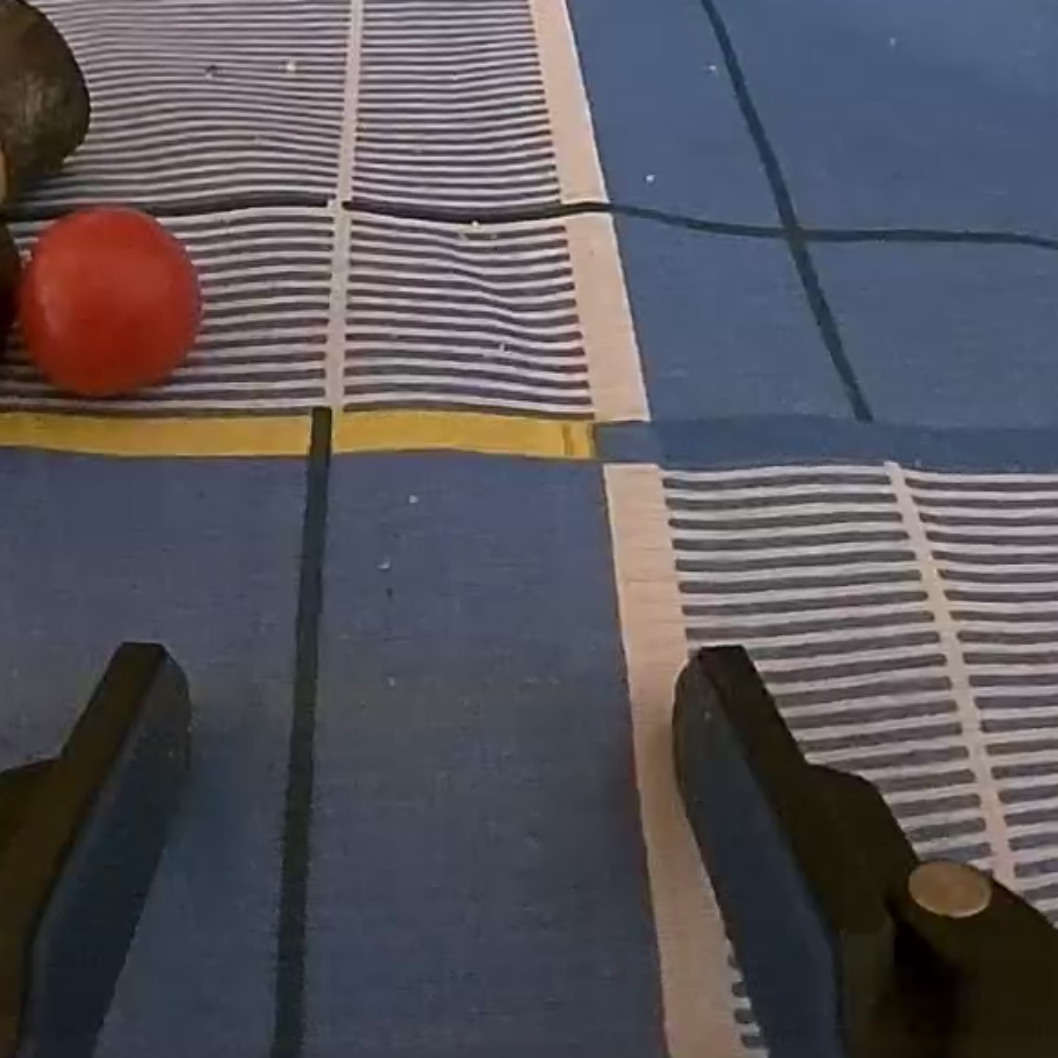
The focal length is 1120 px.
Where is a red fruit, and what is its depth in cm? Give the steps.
Position in the image: (104, 294)
Edges: (108, 208), (108, 396)
Apparent size = 396 - 208 = 188 px
True size ≈ 2.6 cm
Distance = focal length * true size / apparent size = 1120 * 2.6 / 188 = 15.5 cm
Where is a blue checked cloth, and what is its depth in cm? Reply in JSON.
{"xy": [944, 228], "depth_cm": 18.6}
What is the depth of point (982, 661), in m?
0.129
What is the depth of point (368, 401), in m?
0.155
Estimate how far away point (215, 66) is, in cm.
21.0
